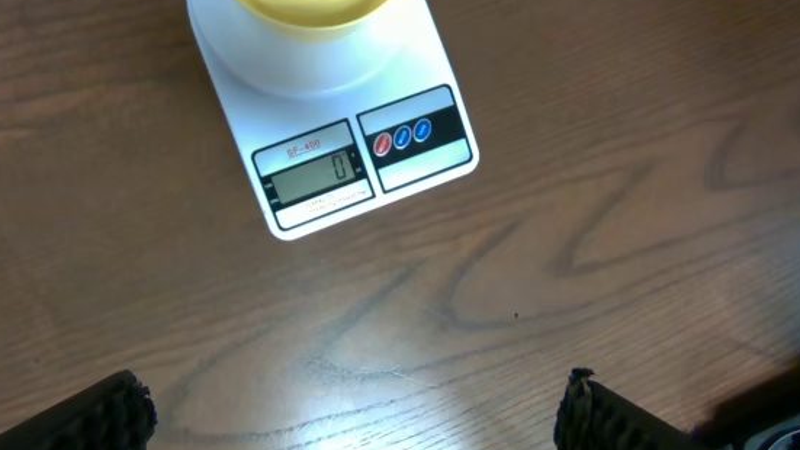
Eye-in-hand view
### Looking at this frame, should the TCP go left to align with the bright yellow scoop? True or false?
true

### how far do I still have to push forward to be even with the bright yellow scoop
(Unit: m)
0.25 meters

### In the approach direction, what's the distance between the fingertips and the scale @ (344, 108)? (Unit: m)
0.24 meters

### Please tell me if, in the camera image, the end effector must shift up or down to be aimed at the scale.
up

### Along the hand's up/down axis, how far is the bright yellow scoop from the gripper's pointing line? (Unit: m)
0.08 meters up

### lateral offset of the scale from the gripper fingers? (Unit: m)
0.01 meters left

